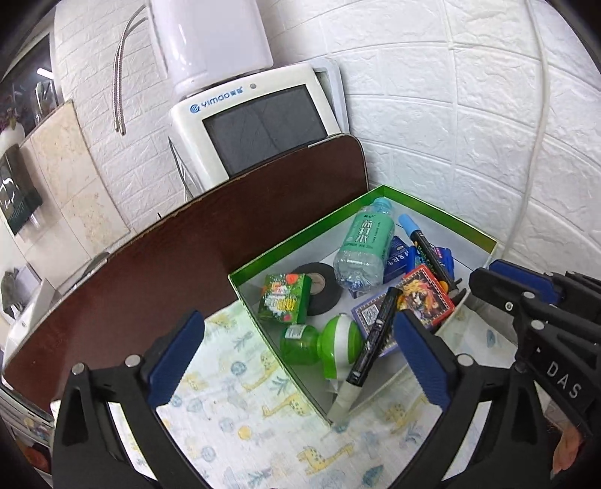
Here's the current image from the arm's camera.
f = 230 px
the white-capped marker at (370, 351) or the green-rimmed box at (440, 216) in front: The white-capped marker
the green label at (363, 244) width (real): 5.2 centimetres
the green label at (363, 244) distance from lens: 25.3 centimetres
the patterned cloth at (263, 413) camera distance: 19.7 centimetres
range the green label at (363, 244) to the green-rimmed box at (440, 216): 13.5 centimetres
